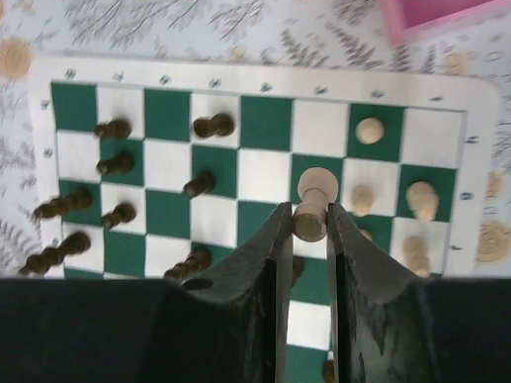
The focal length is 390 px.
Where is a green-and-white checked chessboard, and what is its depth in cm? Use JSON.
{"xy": [296, 115], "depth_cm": 26.3}
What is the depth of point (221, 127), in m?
0.26
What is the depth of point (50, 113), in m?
0.29
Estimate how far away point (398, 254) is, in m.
0.27
